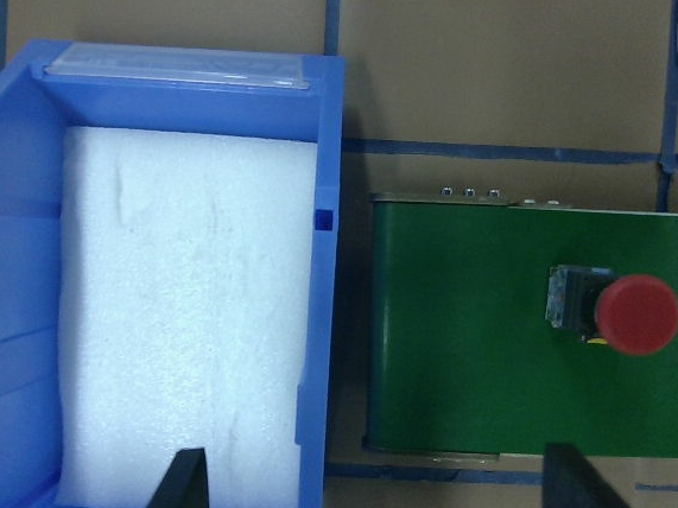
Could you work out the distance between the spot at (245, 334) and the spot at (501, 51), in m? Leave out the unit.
0.284

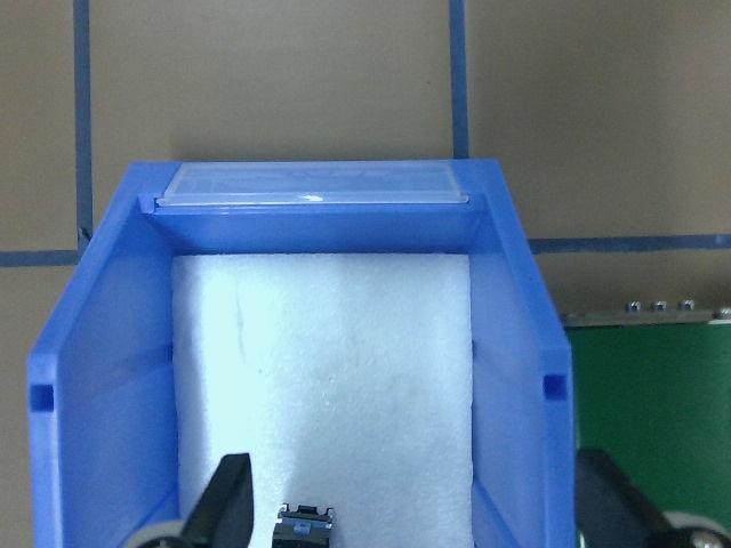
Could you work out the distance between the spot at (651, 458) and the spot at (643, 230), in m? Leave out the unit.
0.162

